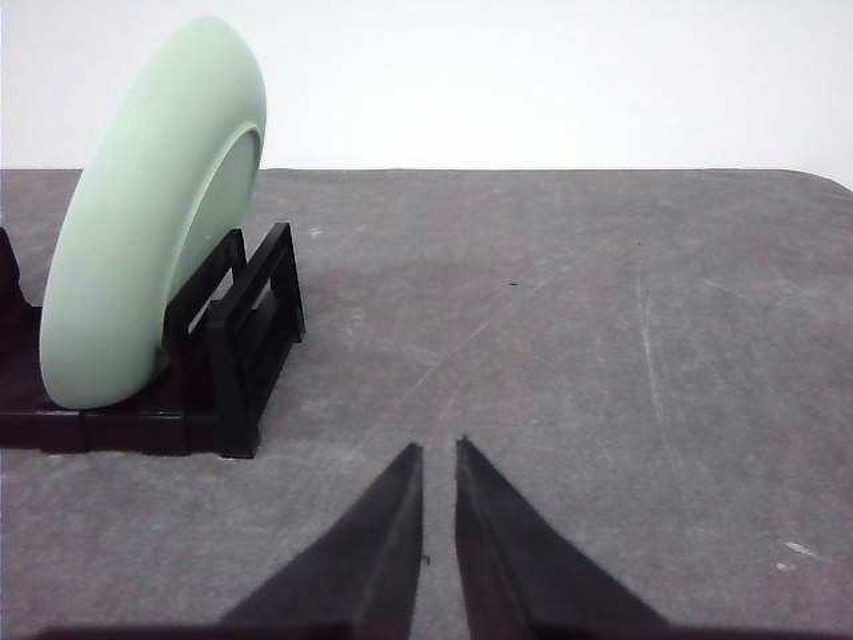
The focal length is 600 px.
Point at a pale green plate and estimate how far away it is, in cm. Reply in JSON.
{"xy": [167, 180], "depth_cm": 22.5}
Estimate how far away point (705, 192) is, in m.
0.64
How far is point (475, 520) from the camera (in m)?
0.09
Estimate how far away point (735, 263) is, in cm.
49.0
